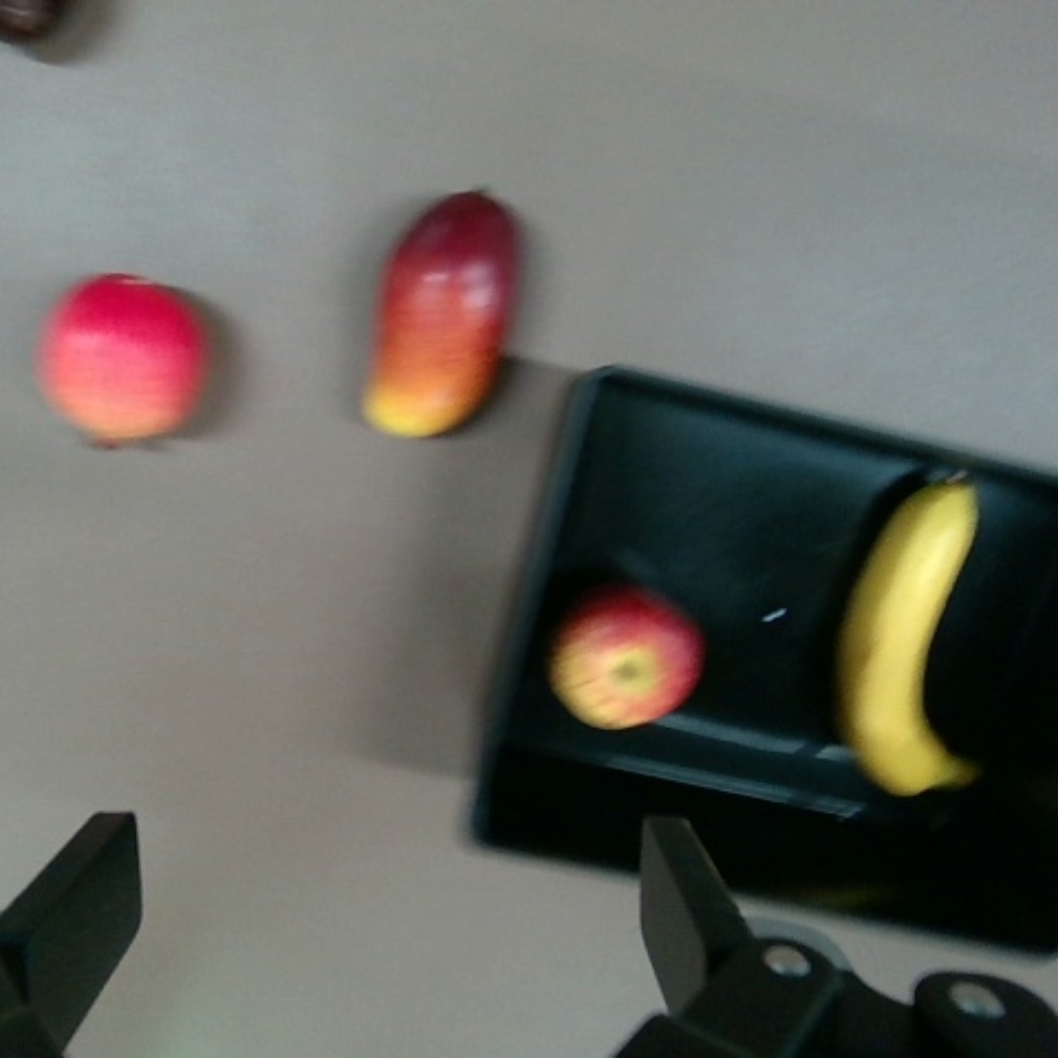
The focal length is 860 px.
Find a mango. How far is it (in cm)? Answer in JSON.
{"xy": [441, 314], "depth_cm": 39.4}
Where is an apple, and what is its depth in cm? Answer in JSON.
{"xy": [627, 657], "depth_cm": 43.0}
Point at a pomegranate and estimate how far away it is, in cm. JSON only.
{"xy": [122, 358], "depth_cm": 39.3}
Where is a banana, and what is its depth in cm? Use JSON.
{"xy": [904, 640], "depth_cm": 45.7}
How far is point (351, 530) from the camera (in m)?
0.48
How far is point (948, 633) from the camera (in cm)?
49.8
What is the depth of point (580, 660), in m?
0.43
